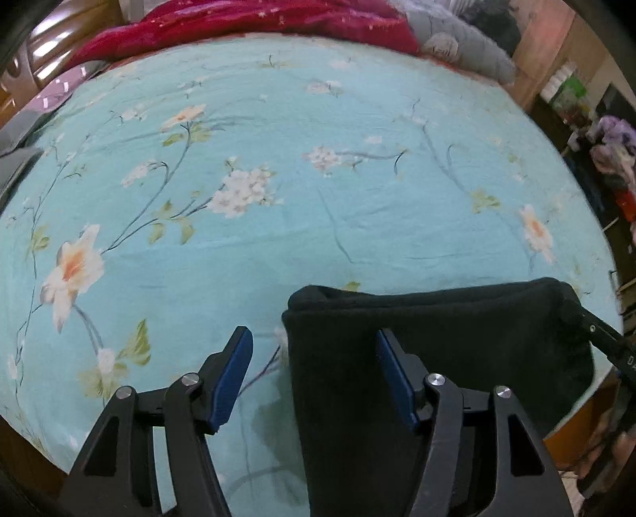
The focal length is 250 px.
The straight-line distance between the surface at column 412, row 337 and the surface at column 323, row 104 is 33.7 cm.
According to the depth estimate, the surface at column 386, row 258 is 20.8 cm from the camera.
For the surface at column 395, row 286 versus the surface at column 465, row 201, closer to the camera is the surface at column 395, row 286.
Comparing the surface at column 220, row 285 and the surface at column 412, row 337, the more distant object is the surface at column 220, row 285.
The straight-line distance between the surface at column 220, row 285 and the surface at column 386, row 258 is 13.9 cm.
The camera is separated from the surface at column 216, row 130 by 25.6 cm.
